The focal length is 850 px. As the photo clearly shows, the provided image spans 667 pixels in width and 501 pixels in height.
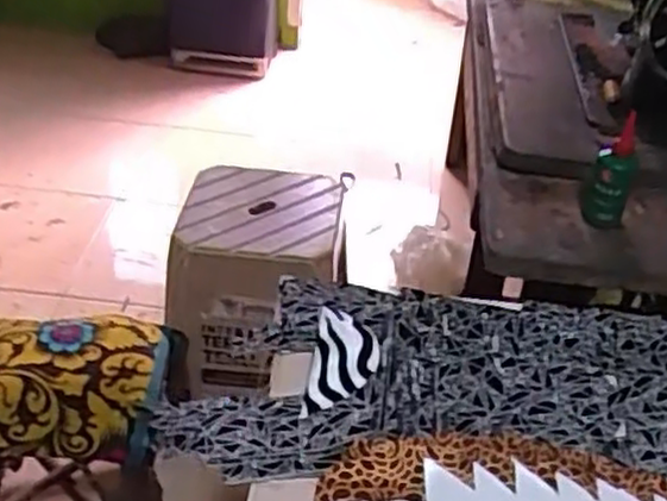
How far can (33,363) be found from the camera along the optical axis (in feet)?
3.979

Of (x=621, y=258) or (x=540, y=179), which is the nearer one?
(x=621, y=258)

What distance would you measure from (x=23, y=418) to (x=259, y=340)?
589 millimetres

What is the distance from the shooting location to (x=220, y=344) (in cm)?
150.7

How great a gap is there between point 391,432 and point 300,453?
6.9 cm

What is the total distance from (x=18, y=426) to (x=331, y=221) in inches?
24.91

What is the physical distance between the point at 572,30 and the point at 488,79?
0.256 m

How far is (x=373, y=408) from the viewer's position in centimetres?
62.6

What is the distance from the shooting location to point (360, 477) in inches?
23.43

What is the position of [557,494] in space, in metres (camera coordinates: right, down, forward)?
(0.157, 0.172, 0.590)

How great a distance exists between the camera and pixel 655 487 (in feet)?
1.986

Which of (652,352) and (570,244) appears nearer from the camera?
(652,352)

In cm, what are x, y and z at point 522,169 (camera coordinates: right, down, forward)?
(22.3, -9.5, 100.0)

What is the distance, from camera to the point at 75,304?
194.1 cm

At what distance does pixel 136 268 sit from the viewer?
2.073 meters

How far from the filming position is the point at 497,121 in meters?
1.045

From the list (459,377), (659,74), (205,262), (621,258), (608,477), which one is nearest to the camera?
(608,477)

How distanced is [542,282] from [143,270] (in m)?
1.376

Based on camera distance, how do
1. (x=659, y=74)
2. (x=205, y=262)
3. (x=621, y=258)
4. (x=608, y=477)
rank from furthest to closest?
(x=205, y=262) > (x=659, y=74) > (x=621, y=258) > (x=608, y=477)

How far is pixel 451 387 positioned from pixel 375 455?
0.098 m

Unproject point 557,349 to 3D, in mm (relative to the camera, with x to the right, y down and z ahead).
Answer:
(188, 83, 706)

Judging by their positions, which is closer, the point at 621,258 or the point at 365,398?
the point at 365,398

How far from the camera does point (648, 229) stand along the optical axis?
0.921 m
